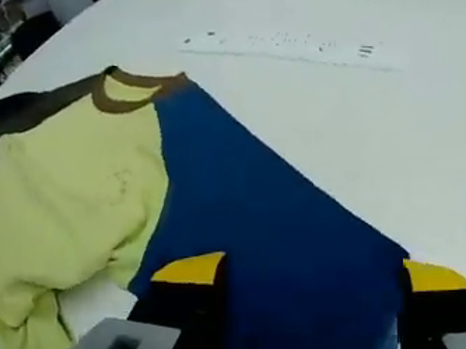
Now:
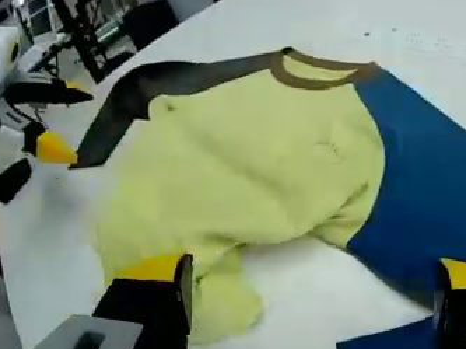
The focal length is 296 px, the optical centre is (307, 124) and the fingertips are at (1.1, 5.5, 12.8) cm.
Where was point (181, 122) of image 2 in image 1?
[15, 161]
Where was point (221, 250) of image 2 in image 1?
[31, 296]
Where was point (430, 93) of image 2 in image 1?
[239, 102]
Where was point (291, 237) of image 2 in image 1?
[80, 281]
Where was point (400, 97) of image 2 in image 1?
[199, 112]
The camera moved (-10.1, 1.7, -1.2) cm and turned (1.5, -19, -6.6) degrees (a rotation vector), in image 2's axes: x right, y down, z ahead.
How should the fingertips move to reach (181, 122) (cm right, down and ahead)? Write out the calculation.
Same point in image 1: (15, 161)
Lens distortion: too large to triangulate
Depth by eye ≈ 31.4 cm
Right of the camera ≈ -14.3 cm
Down from the camera ≈ -0.3 cm
Offset = (right, down, depth) − fingertips = (-14.3, -0.3, 31.4) − (1.1, 5.5, 12.8) = (-15.4, -5.8, 18.6) cm
Between the fingers? no
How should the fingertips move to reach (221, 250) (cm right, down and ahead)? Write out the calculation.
Same point in image 1: (31, 296)
Lens distortion: too large to triangulate
Depth by eye ≈ 18.2 cm
Right of the camera ≈ -5.8 cm
Down from the camera ≈ 8.5 cm
Offset = (right, down, depth) − fingertips = (-5.8, 8.5, 18.2) − (1.1, 5.5, 12.8) = (-6.9, 3.0, 5.4) cm
Between the fingers? no
